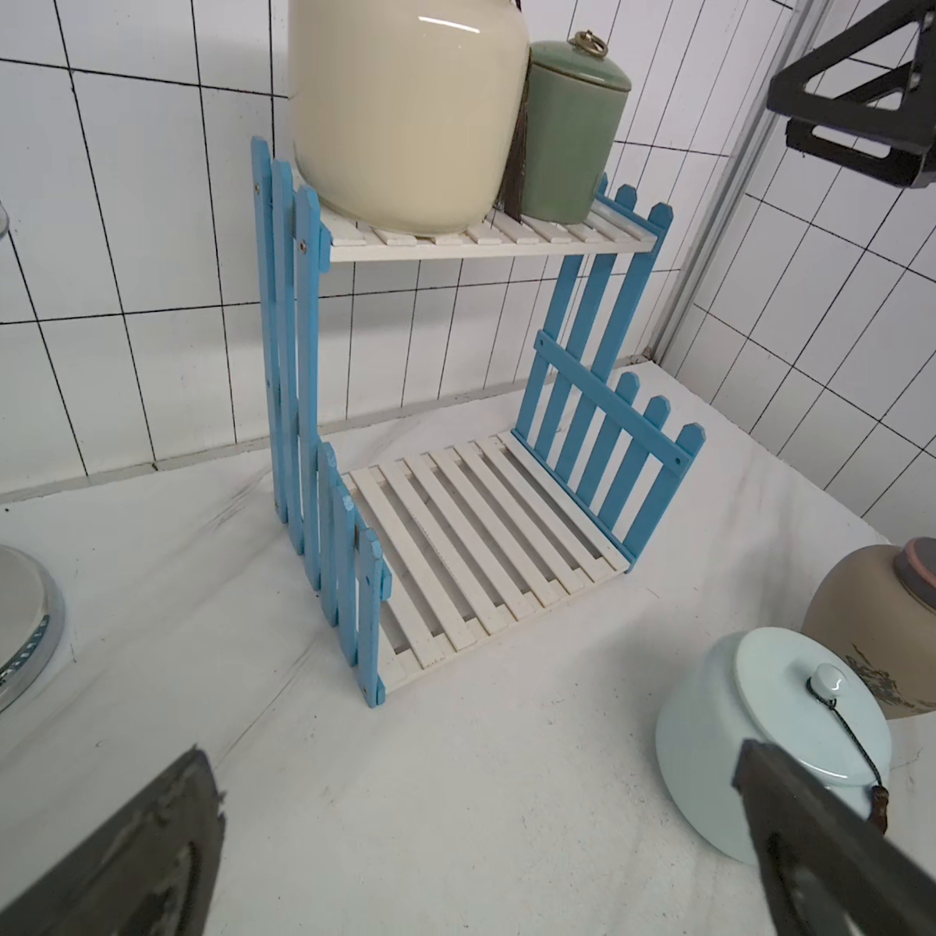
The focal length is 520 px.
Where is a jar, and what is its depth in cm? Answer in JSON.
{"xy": [408, 72], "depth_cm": 24.1}
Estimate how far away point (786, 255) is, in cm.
74.4
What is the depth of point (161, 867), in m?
0.081
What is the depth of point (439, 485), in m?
0.538
